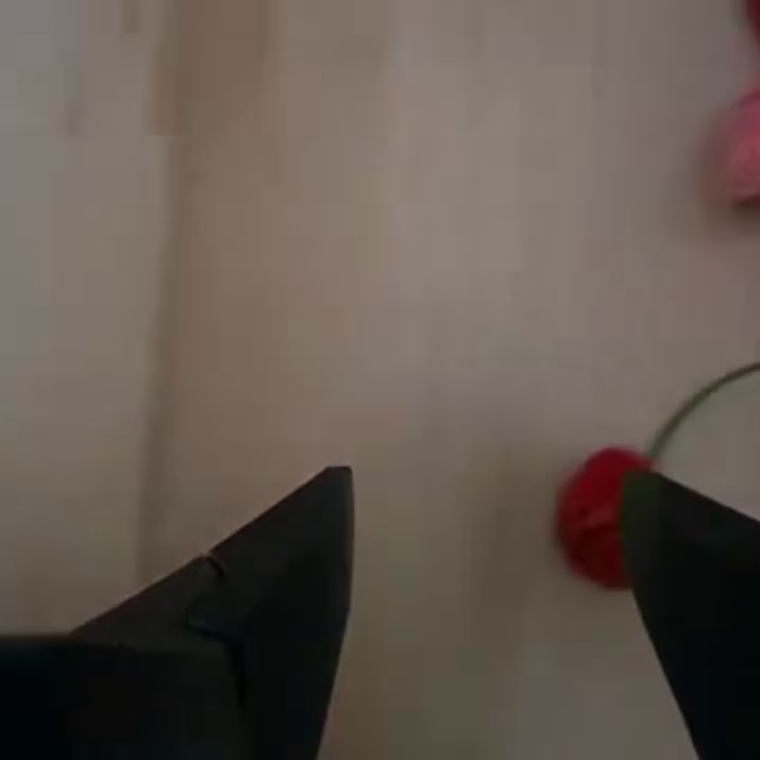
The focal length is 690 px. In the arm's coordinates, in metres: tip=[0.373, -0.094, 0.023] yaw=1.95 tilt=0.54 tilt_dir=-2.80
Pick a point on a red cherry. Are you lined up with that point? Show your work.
Red cherry: pixel (596, 518)
Spot straight below the gripper: (477, 508)
Error right in the picture ≈ 0.021 m
Error up in the picture ≈ -0.002 m
Picture right, in the arm's axes = (cos(yaw), sin(yaw)) = (cos(1.95), sin(1.95)) = (-0.370, 0.929)
Picture up, in the arm's axes = (-sin(yaw), cos(yaw)) = (-0.929, -0.370)
Move = error right × picture right + error up × picture up = 0.021 × (-0.370, 0.929) + (-0.002) × (-0.929, -0.370) = (-0.006, 0.020) m
Target = tip + move = (0.373, -0.094) + (-0.006, 0.020) = (0.367, -0.074) m
Distance to move = √((-0.006)² + 0.020²) = 0.021 m
Lined up (within 0.02 m)? 0.021 ≥ 0.02, so no
